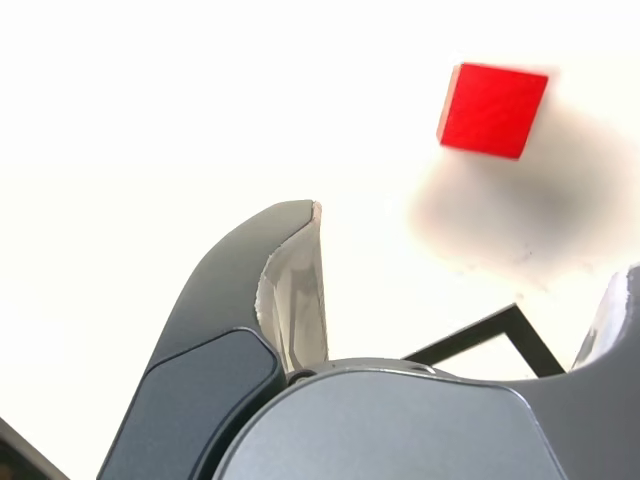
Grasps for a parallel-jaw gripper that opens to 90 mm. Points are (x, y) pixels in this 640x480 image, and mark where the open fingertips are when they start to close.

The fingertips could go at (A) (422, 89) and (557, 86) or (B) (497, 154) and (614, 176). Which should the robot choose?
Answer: A

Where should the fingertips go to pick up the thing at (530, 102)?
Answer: [[425, 97], [541, 117]]

